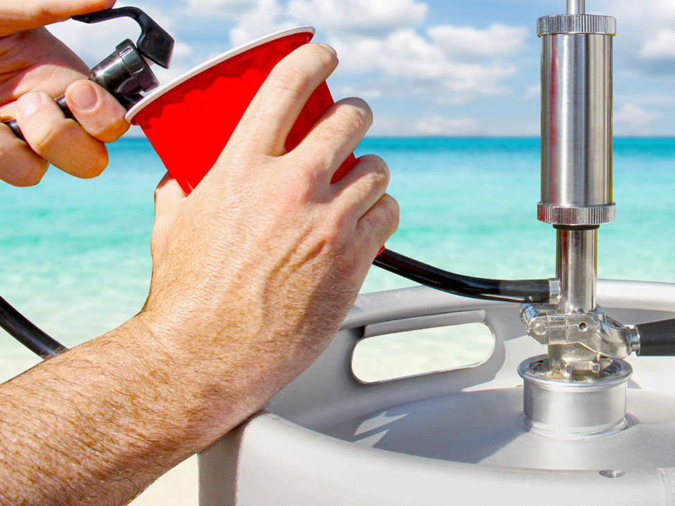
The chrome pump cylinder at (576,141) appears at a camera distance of 57.8 cm.
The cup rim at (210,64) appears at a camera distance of 51.5 cm.
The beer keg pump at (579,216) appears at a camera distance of 57.7 cm.
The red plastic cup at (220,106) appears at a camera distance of 53.8 cm.
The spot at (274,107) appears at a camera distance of 52.5 cm.
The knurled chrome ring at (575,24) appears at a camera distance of 57.7 cm.
